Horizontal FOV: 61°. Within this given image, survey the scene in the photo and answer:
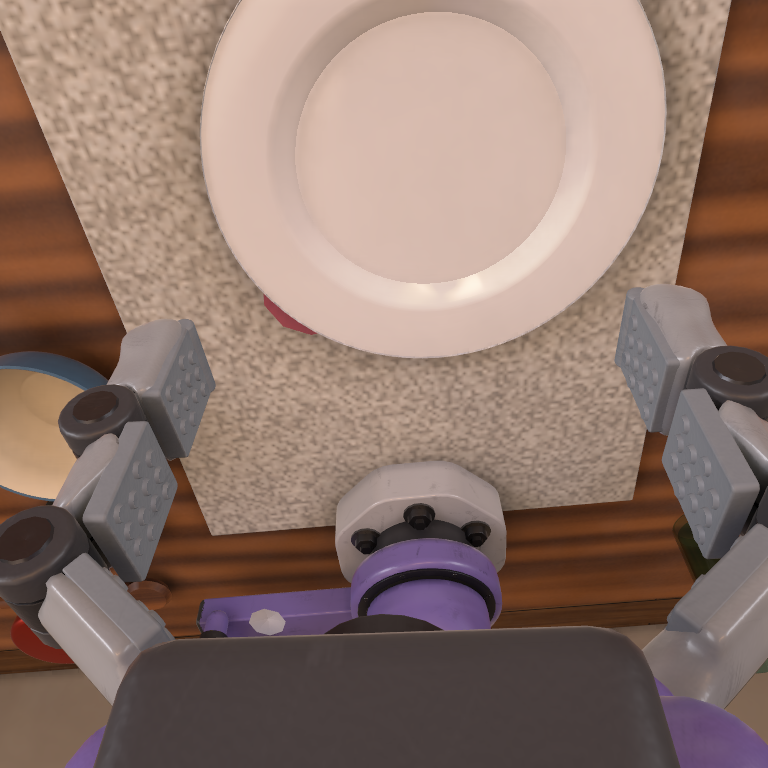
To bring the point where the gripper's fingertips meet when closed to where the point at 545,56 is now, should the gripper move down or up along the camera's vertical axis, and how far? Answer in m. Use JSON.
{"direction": "up", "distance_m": 0.163}

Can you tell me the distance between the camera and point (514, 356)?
47.5cm

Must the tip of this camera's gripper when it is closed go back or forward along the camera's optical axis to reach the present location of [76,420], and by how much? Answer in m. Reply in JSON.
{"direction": "back", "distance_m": 0.024}

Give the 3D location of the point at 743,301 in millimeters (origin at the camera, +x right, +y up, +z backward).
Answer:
(254, 58, -459)

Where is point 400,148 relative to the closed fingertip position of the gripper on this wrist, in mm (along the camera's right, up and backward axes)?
(5, 126, -245)

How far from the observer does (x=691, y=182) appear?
396mm

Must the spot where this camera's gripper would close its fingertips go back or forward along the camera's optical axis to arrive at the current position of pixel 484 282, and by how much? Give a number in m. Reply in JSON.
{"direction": "forward", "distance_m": 0.295}

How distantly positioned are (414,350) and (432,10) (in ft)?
0.669

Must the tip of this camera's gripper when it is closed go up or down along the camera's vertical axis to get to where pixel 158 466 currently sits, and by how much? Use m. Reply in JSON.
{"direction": "down", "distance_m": 0.023}

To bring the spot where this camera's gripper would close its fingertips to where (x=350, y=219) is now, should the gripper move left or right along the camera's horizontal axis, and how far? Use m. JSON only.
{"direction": "left", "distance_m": 0.025}

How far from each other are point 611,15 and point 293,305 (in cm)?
23.9

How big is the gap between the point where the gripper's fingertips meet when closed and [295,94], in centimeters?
27.0

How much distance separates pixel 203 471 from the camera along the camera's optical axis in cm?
54.1

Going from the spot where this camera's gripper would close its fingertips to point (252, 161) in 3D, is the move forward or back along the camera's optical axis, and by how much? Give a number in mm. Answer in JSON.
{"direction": "forward", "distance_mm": 237}

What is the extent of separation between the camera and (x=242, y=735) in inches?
1.37

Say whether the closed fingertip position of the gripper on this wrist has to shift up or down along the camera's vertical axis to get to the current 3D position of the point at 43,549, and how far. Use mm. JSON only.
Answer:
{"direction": "down", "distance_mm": 32}

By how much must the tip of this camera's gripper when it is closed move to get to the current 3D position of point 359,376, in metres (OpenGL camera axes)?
(-0.023, -0.004, -0.353)

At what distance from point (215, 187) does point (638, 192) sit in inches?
9.70

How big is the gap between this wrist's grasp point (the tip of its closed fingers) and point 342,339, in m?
0.313

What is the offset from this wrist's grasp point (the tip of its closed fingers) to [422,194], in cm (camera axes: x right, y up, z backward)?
(1.8, 10.5, -26.2)
